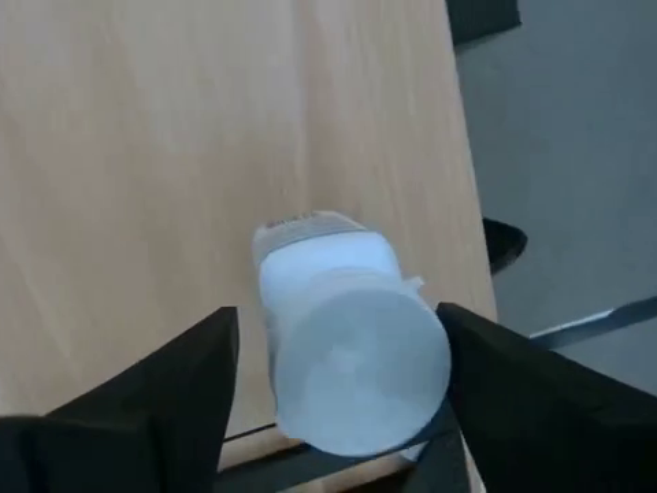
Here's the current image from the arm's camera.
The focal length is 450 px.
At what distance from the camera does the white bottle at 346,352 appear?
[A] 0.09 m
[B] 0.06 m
[A]
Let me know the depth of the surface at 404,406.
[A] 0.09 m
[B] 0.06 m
[A]
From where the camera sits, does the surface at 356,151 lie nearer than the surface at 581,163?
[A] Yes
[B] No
[A]
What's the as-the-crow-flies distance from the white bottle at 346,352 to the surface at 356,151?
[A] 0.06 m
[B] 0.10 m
[B]
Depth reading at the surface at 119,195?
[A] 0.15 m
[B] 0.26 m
[A]
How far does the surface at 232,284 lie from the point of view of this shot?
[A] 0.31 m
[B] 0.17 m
[B]
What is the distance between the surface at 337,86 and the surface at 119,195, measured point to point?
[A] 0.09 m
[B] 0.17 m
[A]
